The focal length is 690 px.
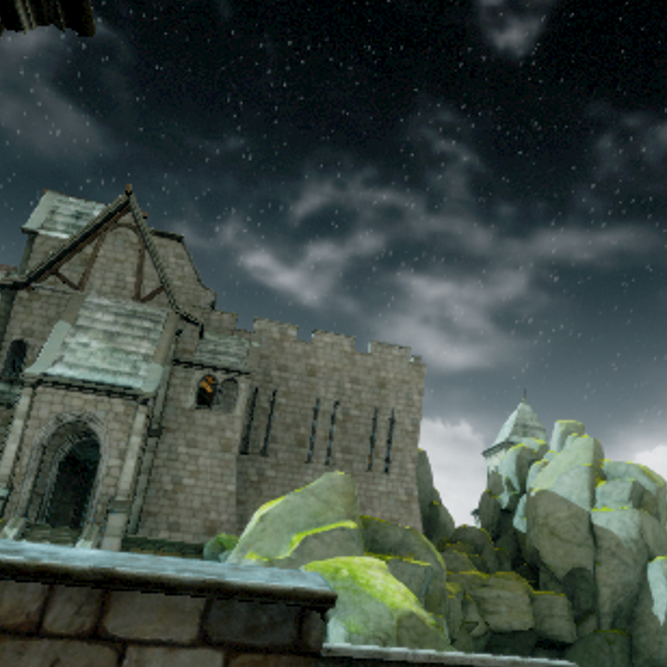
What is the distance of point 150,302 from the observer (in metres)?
35.2

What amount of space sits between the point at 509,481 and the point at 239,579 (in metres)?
47.3

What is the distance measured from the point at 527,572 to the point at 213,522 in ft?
67.2

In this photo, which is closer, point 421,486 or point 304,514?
point 304,514

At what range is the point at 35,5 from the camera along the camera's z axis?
7.47 metres

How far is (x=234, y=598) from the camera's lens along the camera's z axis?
3.44m

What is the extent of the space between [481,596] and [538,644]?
158 inches

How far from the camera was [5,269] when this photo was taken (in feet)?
147

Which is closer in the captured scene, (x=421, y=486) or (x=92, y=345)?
(x=92, y=345)

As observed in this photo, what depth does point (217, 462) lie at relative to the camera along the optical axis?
32.9m

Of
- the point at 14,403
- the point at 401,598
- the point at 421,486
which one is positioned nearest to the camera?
the point at 401,598

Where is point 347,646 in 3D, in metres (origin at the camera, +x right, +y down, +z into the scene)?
(0.15, 2.94, 6.30)

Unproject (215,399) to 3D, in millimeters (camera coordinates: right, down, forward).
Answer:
(-5341, 3311, 33982)

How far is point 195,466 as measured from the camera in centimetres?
3263

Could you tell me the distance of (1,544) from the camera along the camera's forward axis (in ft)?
12.4

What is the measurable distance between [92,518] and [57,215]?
16.1m

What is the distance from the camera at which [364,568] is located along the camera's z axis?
16.9 metres

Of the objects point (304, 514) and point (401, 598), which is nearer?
point (401, 598)

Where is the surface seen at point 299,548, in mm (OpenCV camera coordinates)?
(-999, 7269, 23009)

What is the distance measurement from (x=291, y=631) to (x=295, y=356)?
34.7 metres

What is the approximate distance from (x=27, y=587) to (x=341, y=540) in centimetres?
2110

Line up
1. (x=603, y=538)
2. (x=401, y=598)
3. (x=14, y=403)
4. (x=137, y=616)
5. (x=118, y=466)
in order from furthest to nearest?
(x=603, y=538) > (x=14, y=403) > (x=118, y=466) > (x=401, y=598) > (x=137, y=616)

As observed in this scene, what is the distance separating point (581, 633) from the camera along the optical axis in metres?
33.5
